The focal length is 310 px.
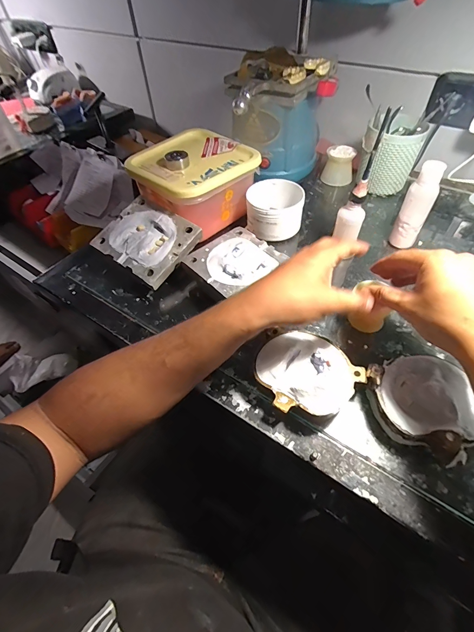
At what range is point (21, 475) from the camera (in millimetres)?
234

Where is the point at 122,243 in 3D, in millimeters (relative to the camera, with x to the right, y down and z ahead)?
(-167, -106, 454)

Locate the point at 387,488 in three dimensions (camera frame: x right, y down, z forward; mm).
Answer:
(141, 162, 292)

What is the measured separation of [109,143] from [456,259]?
30.28 inches

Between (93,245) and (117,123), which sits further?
(117,123)

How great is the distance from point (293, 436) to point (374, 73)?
0.673 meters

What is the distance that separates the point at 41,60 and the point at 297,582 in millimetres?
1574

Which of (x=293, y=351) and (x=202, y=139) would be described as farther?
(x=202, y=139)

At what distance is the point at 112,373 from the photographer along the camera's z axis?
0.292m

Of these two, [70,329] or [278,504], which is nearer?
[278,504]

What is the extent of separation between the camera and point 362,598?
1.410 ft

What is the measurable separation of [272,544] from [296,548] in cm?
3.7

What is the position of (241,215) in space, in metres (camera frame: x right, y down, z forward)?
(0.008, -0.178, 0.552)

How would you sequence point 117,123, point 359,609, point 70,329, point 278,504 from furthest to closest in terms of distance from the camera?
1. point 70,329
2. point 117,123
3. point 278,504
4. point 359,609

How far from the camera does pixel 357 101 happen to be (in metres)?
0.623

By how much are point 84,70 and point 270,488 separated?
132.4 cm

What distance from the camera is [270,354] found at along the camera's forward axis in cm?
35.2

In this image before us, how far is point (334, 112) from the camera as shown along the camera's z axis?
25.53 inches

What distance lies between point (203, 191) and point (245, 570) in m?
0.571

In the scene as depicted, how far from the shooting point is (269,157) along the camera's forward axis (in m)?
0.570

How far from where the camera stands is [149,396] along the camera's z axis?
0.295 m

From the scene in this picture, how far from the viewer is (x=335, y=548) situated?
0.470 metres

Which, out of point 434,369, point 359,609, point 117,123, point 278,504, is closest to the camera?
point 434,369
